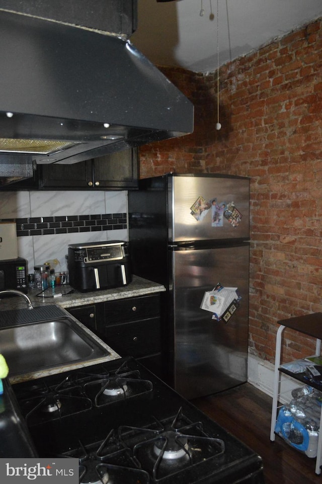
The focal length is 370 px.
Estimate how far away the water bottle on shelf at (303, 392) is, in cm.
235.9
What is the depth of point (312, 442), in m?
2.180
